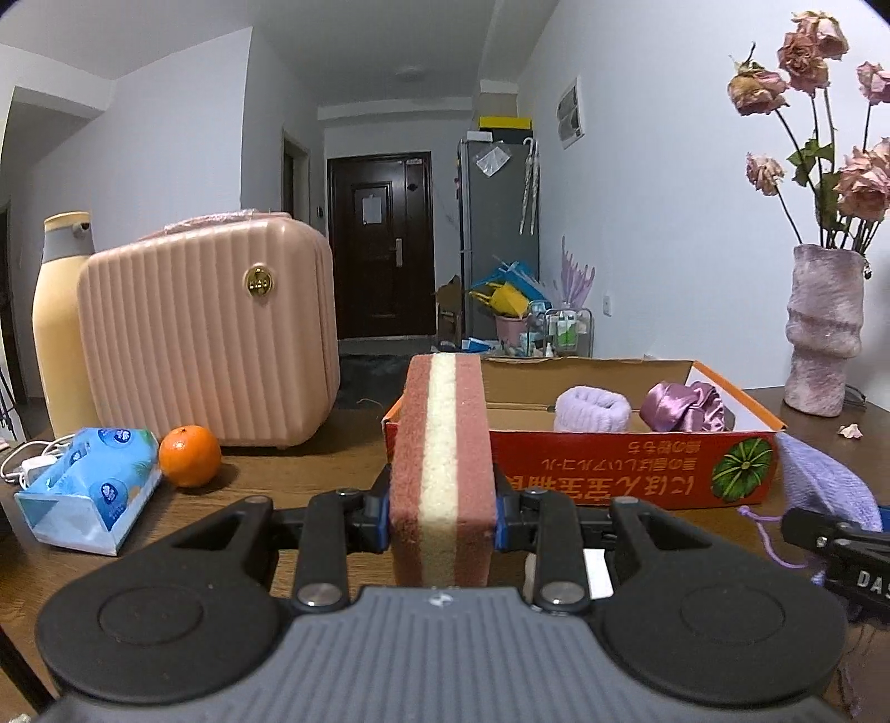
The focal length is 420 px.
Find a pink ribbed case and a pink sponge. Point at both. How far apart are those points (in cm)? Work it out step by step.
Pink ribbed case: pixel (212, 327), depth ~ 36.0 cm
Pink sponge: pixel (441, 473), depth ~ 12.2 cm
Gap across the image ~ 23.5 cm
Depth gap = 36.0 - 12.2 = 23.8 cm
Total distance = sqrt(gap across the image**2 + depth gap**2) = sqrt(23.5**2 + 23.8**2) = 33.4 cm
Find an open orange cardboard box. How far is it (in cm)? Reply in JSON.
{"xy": [628, 473], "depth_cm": 28.1}
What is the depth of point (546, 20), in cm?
193.9
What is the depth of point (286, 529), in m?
0.095
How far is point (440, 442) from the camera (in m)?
0.134
